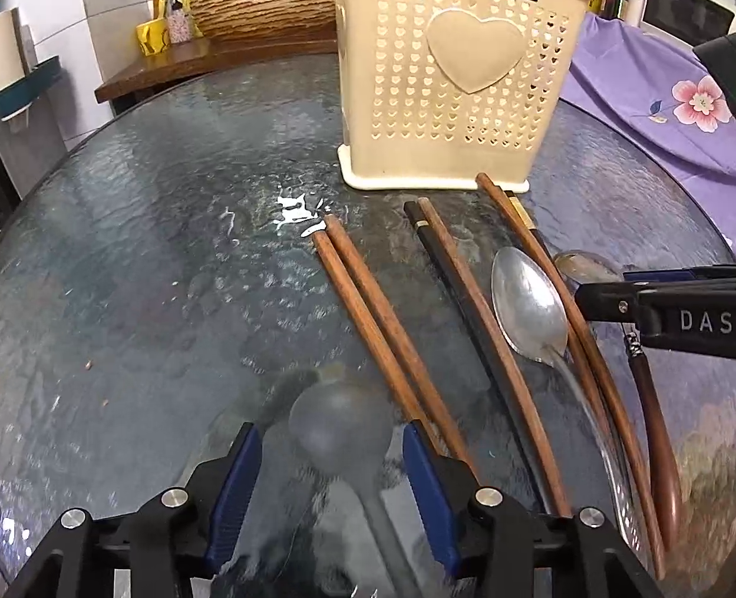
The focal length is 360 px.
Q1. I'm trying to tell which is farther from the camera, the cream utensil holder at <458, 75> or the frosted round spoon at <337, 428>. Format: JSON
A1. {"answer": "cream utensil holder"}

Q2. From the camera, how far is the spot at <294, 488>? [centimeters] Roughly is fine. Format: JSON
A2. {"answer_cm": 11}

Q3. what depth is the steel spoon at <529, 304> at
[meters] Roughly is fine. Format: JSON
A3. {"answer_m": 0.15}

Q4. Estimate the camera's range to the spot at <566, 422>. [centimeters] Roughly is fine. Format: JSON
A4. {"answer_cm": 13}

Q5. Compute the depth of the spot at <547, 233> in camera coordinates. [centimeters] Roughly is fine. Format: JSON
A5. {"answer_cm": 21}

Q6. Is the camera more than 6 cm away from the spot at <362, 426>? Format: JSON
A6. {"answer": true}

